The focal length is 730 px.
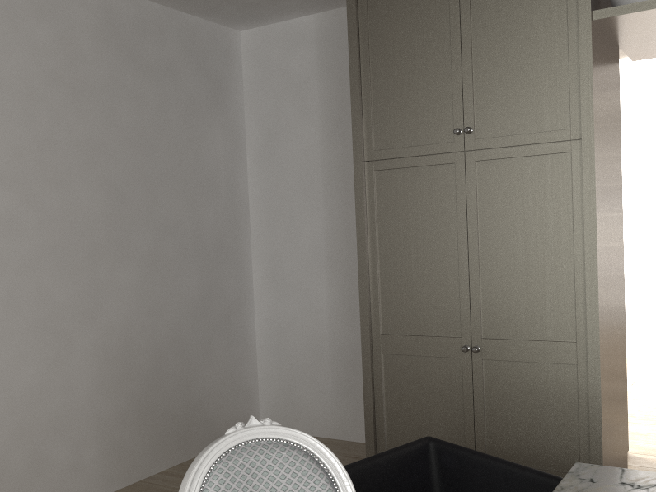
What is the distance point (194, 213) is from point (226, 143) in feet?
1.62

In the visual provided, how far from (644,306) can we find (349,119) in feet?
20.1

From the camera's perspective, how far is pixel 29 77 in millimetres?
3074

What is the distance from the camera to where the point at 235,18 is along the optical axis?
407 centimetres

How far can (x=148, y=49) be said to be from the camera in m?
3.68

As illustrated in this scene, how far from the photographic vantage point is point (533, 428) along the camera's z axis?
301cm

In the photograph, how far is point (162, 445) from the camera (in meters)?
3.67

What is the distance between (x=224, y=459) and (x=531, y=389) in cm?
198

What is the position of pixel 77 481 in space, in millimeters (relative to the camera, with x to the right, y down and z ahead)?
(-1119, 1051, 3206)

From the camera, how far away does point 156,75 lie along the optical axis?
3725 millimetres

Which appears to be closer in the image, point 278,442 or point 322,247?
point 278,442

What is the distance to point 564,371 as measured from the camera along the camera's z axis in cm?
294

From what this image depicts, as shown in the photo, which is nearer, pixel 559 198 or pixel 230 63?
pixel 559 198

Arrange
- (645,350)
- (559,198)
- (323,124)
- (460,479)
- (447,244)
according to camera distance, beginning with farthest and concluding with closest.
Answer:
(645,350) → (323,124) → (447,244) → (559,198) → (460,479)

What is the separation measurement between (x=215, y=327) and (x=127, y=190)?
96 centimetres

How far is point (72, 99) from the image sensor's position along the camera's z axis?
10.7ft

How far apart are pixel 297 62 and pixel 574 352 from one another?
7.28ft

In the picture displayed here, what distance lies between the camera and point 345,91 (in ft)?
13.1

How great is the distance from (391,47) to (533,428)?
1.75 meters

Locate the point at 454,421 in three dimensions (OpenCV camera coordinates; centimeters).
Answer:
(55, 77, 319)

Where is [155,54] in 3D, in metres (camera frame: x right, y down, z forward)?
(-0.88, -0.97, 3.72)

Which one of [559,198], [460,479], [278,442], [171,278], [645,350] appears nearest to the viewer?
[278,442]

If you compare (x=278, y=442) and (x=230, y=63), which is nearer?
(x=278, y=442)
